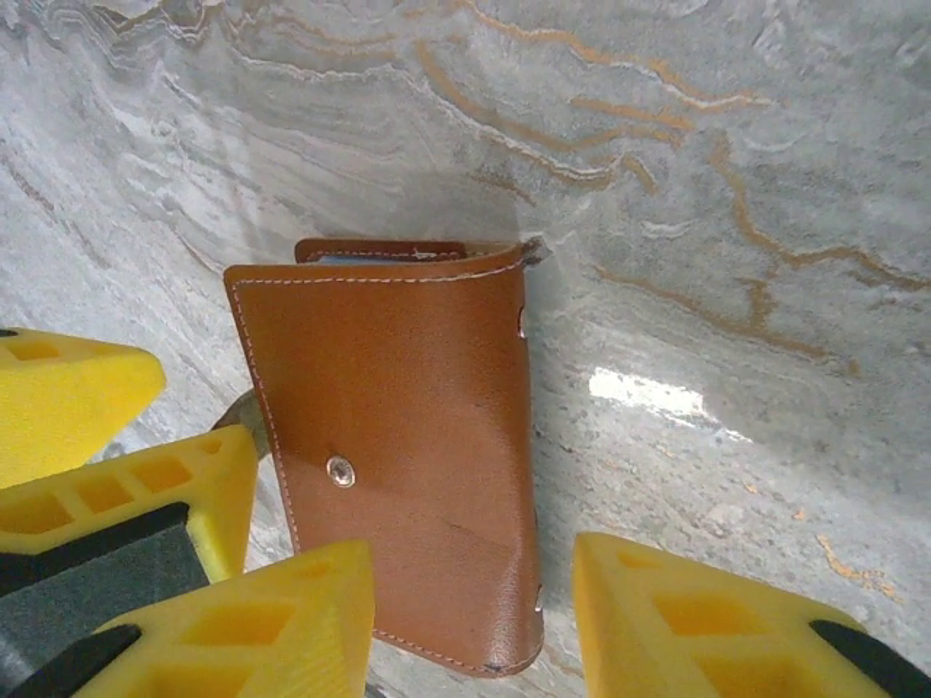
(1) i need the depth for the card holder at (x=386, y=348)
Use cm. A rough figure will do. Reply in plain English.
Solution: The distance from the camera to the card holder at (x=386, y=348) is 12 centimetres.
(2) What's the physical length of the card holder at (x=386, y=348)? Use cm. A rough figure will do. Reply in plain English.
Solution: In real life, the card holder at (x=386, y=348) is about 11 centimetres long.
